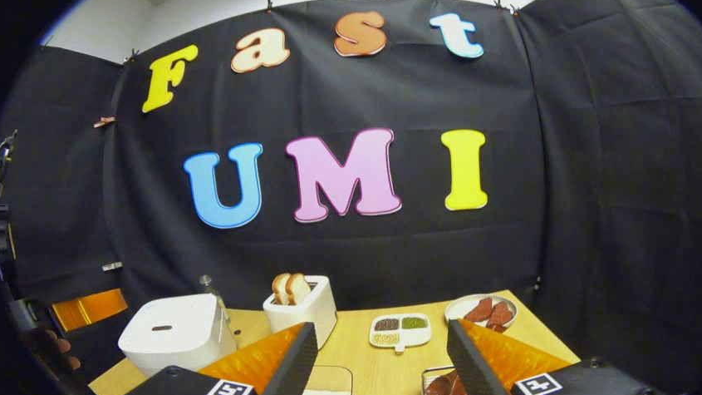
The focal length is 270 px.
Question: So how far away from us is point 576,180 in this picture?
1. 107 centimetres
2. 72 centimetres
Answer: 2.

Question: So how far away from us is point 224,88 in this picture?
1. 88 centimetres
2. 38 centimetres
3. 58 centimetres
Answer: 1.

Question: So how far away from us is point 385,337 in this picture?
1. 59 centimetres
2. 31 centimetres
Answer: 1.

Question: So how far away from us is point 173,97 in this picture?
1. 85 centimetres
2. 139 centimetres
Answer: 1.

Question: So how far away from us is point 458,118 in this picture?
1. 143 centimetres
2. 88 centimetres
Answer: 2.

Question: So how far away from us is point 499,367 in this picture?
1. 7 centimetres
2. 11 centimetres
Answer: 1.

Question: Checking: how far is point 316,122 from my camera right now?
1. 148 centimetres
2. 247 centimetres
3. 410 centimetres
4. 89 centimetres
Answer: 4.

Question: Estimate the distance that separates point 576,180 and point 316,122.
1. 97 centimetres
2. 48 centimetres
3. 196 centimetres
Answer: 1.

